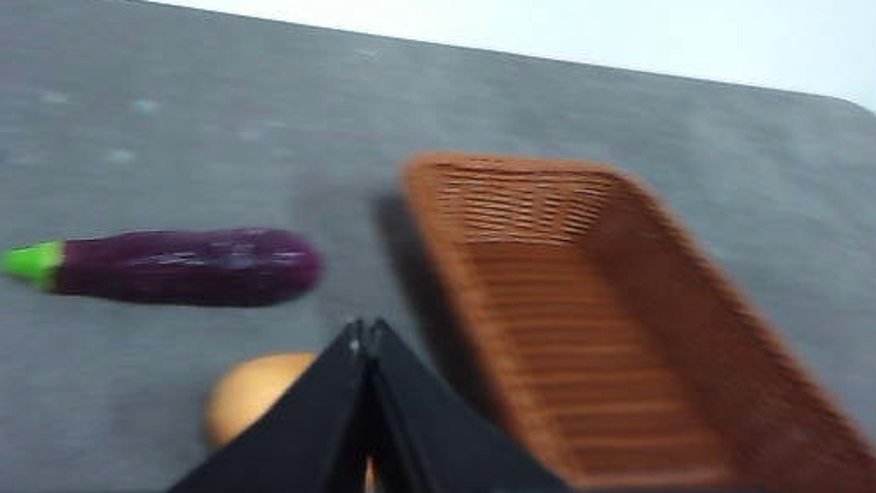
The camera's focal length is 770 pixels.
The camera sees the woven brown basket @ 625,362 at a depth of 49 cm.
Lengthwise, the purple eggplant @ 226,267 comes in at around 17 cm.
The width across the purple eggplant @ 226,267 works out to 4 cm.
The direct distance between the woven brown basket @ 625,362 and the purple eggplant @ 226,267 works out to 26 cm.
